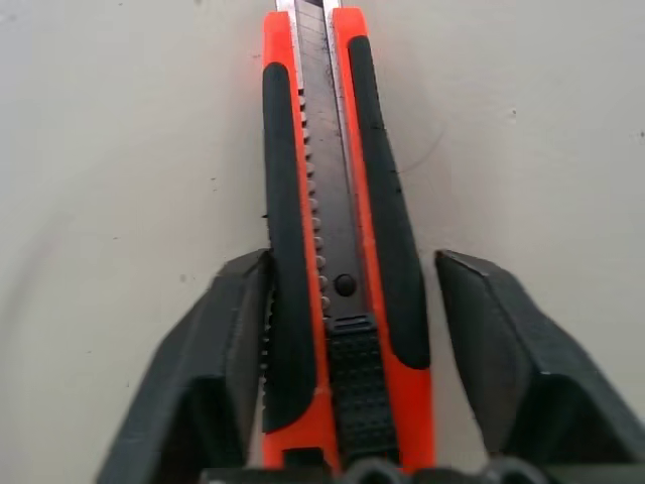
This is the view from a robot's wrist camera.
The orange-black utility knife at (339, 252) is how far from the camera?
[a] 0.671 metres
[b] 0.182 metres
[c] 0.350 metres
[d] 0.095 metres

d

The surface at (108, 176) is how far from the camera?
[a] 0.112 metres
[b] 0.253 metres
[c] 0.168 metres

a

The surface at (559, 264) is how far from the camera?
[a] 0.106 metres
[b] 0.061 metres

a

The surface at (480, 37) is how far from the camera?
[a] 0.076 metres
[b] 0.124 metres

b

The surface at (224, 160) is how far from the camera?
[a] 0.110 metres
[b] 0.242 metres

a

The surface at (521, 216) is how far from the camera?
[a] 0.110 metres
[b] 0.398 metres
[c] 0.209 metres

a

